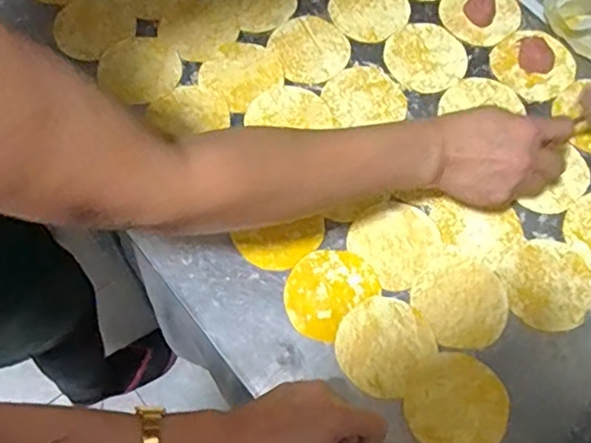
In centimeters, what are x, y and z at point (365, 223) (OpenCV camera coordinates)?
(6.4, 0.2, 56.5)

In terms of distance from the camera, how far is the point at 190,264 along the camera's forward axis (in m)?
0.545

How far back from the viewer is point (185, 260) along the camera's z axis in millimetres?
546

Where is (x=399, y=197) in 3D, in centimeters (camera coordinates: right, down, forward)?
(9.8, -2.3, 57.6)

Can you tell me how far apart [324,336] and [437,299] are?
10.5cm

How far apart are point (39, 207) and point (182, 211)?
3.25 inches

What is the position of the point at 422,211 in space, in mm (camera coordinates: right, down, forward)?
(118, -9, 571)

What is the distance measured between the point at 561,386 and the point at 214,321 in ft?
0.972

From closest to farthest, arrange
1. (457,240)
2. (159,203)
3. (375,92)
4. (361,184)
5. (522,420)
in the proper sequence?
(159,203)
(361,184)
(522,420)
(457,240)
(375,92)

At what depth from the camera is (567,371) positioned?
516mm

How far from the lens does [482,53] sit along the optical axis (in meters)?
0.643

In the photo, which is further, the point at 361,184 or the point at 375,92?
the point at 375,92

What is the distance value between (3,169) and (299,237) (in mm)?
304

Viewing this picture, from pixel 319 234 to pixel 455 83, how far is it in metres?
0.221

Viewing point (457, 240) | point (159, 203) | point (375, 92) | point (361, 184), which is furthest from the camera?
point (375, 92)

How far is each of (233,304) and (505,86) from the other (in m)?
0.351

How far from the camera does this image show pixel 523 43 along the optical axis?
2.075 feet

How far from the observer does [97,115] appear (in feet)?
1.122

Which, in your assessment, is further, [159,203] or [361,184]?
[361,184]

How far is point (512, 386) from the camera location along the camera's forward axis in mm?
510

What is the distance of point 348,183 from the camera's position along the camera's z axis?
441 mm

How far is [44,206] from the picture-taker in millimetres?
337

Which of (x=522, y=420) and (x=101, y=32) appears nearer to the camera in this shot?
(x=522, y=420)
